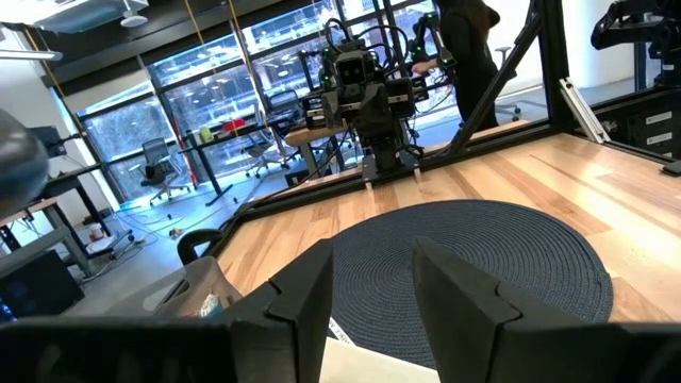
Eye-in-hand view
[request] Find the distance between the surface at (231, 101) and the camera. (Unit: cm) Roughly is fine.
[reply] I'd say 425 centimetres.
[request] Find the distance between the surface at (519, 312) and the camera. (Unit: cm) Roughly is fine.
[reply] It's 6 centimetres away.
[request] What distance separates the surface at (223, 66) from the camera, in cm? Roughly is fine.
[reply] It's roughly 412 centimetres from the lens.
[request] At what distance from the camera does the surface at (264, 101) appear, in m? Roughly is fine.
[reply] Somewhere near 4.03 metres.
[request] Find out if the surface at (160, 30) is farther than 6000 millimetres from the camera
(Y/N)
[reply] N
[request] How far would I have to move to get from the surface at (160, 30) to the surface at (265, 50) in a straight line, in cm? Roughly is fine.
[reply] Around 126 centimetres, point to point.
